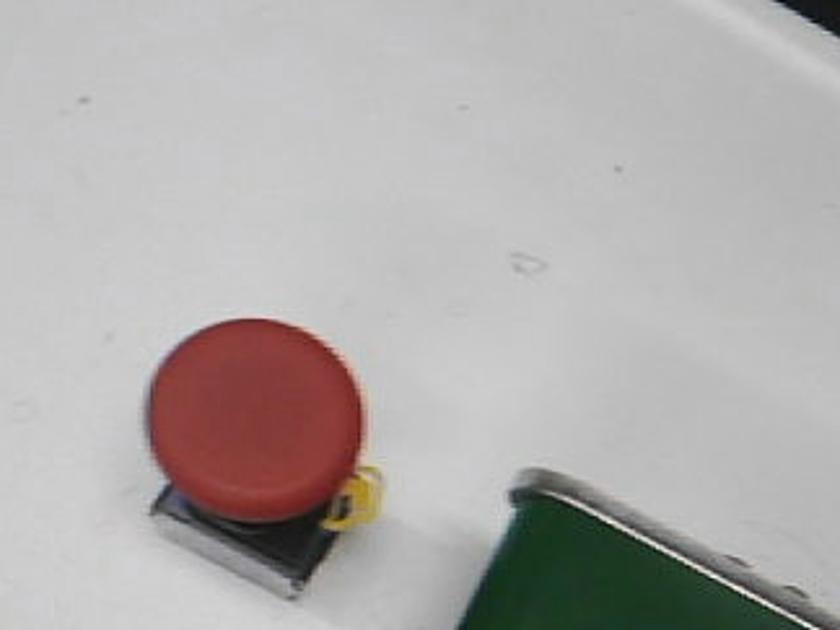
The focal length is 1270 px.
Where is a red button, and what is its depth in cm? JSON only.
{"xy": [257, 405], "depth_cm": 23.1}
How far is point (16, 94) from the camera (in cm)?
31.5
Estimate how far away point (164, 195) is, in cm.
31.6
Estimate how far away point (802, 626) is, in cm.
25.0
